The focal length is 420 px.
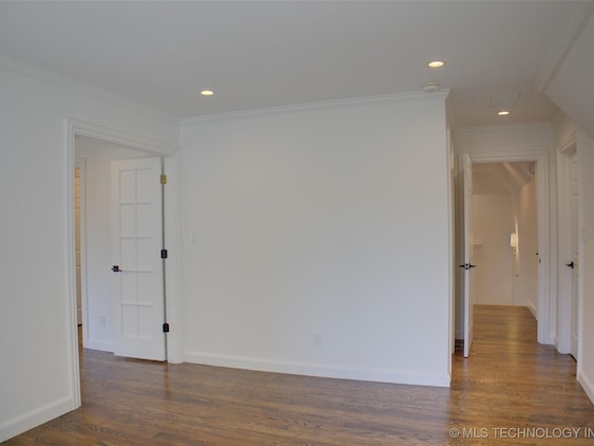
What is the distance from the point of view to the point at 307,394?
3.34 metres

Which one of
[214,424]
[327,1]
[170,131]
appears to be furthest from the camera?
[170,131]

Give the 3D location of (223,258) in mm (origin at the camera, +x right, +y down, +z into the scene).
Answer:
(-721, 345, 4093)

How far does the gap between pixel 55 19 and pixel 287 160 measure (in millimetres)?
2107

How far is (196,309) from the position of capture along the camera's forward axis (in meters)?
4.20

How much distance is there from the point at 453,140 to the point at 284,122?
6.31ft

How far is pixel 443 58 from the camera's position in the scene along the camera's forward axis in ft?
8.93

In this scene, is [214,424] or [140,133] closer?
[214,424]

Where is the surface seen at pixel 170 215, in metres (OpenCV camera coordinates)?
(-1.26, -0.08, 4.19)

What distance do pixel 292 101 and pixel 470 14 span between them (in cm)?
180

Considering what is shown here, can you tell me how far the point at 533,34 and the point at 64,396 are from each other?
12.7 feet

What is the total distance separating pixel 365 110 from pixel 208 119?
1.55 meters

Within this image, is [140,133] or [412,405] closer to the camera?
[412,405]

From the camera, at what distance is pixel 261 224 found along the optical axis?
395 centimetres

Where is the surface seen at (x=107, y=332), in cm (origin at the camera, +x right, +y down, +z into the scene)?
(-208, 119, 460)

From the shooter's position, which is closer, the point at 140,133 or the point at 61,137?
the point at 61,137

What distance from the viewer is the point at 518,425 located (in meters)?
2.74

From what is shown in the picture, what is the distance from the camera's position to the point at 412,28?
7.53 feet

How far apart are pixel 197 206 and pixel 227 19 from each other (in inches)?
89.9

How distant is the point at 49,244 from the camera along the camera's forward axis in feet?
9.65

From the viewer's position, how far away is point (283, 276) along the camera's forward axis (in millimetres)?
3881

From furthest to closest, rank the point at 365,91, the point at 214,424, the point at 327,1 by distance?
the point at 365,91 > the point at 214,424 > the point at 327,1

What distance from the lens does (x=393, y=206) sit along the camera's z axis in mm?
3549
